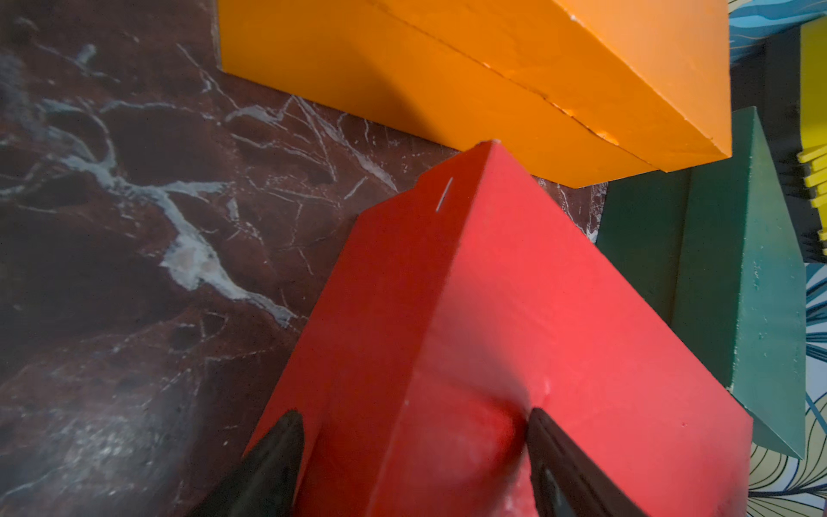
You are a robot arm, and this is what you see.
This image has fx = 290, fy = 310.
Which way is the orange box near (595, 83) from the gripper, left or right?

right

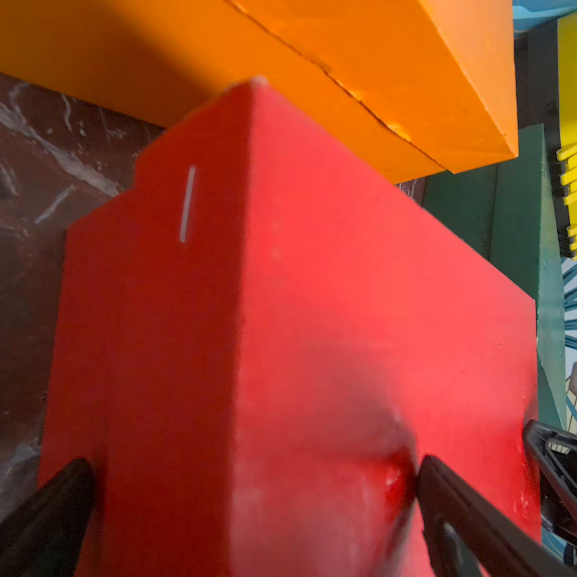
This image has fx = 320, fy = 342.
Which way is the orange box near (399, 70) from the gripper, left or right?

right

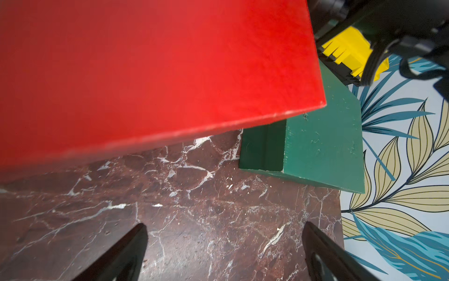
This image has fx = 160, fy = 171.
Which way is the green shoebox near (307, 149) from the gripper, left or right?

right

